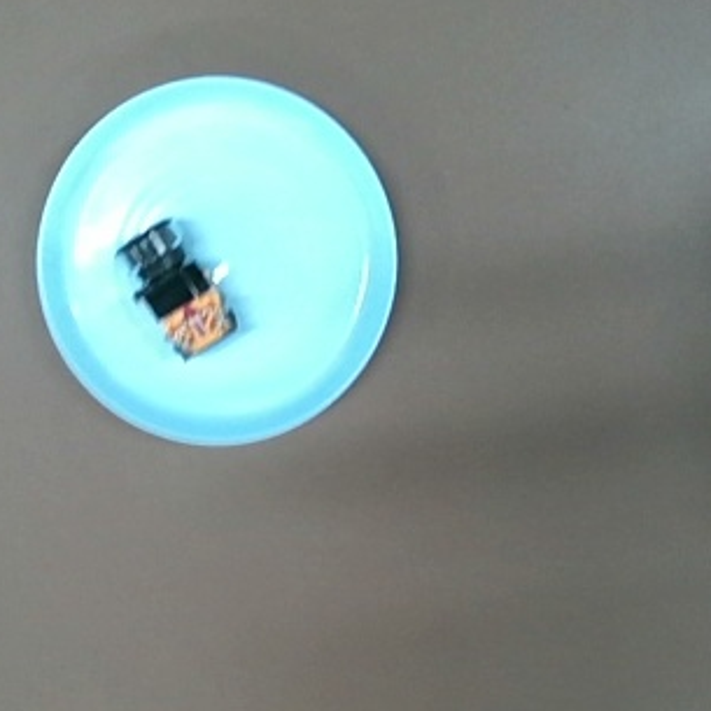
In this image, the depth of the blue plate is roughly 46.9 cm.
Width-wise, the blue plate comes in at 18.4 cm.
